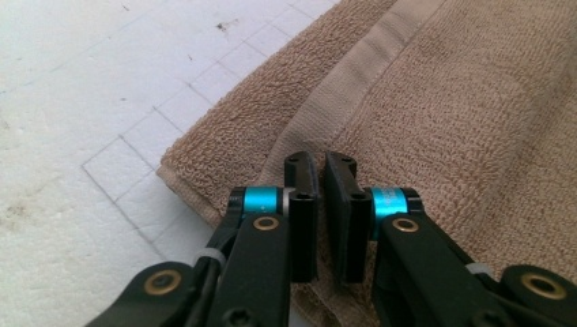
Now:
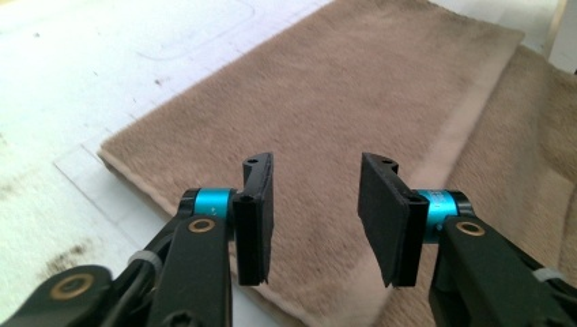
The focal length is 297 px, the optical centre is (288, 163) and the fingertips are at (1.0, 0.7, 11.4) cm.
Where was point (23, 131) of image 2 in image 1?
[31, 107]
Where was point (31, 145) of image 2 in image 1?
[46, 131]
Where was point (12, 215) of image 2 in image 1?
[29, 260]
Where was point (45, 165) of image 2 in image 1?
[71, 169]
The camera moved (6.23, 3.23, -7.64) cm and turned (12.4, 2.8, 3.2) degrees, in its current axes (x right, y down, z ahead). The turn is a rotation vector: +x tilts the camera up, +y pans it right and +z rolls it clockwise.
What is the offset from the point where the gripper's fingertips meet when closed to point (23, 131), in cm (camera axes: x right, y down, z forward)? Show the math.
Same point in image 1: (31, 107)
Lens distortion: small
Without the rotation = (31, 107) rotated by (-12.4, -2.8, -3.2) degrees = (7, 186)
Shift in y = 186 − 131 = 55 px
Pixels from centre = 186 − 163 = 23 px
Depth = (focal length × move down − pixels from centre × move ahead) / shift = (297 × 3.23 − 23 × (-7.64)) / 55 = (959.31 − (-175.72)) / 55 = 1135.03 / 55 = 20.6 cm
Right of the camera ≈ -18.6 cm
Down from the camera ≈ -2.3 cm
From the fingertips = (right, down, depth) − fingertips = (-18.6, -2.3, 20.6) − (1.0, 0.7, 11.4) = (-19.6, -3.0, 9.2) cm
Between the fingers? no
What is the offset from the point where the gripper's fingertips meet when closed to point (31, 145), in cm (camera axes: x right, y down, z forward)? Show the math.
Same point in image 1: (46, 131)
Lens distortion: small
Without the rotation = (46, 131) rotated by (-12.4, -2.8, -3.2) degrees = (20, 210)
Shift in y = 210 − 145 = 65 px
Pixels from centre = 210 − 163 = 47 px
Depth = (focal length × move down − pixels from centre × move ahead) / shift = (297 × 3.23 − 47 × (-7.64)) / 65 = (959.31 − (-359.08)) / 65 = 1318.39 / 65 = 20.3 cm
Right of the camera ≈ -17.8 cm
Down from the camera ≈ -1.3 cm
From the fingertips = (right, down, depth) − fingertips = (-17.8, -1.3, 20.3) − (1.0, 0.7, 11.4) = (-18.8, -2.0, 8.9) cm
Between the fingers? no
